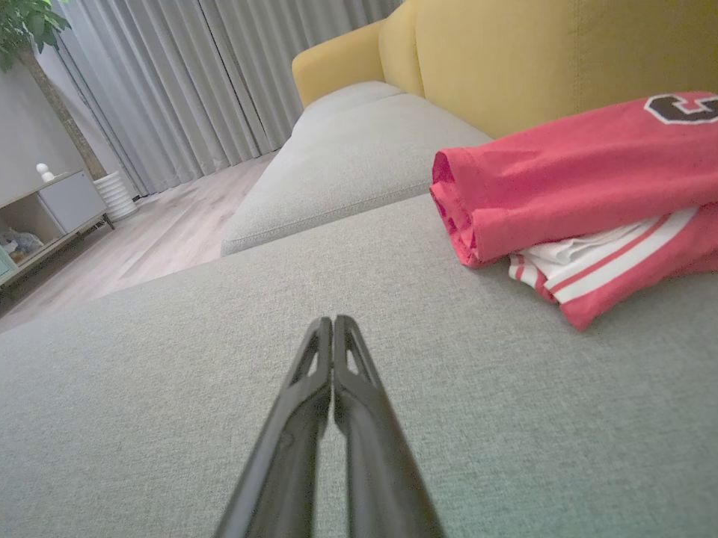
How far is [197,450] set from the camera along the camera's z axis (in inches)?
7.76

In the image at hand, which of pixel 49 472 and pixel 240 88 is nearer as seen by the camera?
pixel 49 472

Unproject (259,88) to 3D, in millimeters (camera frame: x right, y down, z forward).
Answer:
(-908, -1634, 3394)

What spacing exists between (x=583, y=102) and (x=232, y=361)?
0.581m

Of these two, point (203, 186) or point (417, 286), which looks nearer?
point (417, 286)

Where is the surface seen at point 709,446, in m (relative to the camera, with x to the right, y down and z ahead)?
(0.138, 0.070, 0.144)

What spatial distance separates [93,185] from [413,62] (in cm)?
251.3

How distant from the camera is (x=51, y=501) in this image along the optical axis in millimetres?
193

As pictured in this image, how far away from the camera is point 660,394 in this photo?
166mm

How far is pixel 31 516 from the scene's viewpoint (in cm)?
18.8

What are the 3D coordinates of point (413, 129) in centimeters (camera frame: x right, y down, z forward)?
(11.5, -29.9, 83.0)

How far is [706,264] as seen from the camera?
21.6cm

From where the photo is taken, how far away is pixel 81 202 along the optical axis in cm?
253.0

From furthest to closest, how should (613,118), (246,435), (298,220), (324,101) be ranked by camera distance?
(324,101), (298,220), (613,118), (246,435)

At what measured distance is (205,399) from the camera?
0.228m

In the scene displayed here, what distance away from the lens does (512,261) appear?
0.253 metres

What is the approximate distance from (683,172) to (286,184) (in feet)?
2.059

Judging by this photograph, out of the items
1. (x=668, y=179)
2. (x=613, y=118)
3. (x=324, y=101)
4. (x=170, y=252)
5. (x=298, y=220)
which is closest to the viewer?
(x=668, y=179)

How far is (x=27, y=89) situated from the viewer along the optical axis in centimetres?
270.4

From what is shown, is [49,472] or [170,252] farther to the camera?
[170,252]

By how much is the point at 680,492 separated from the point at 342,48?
2.865 metres

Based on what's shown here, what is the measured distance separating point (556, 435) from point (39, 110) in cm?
394.5

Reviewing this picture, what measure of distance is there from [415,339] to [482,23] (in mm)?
774
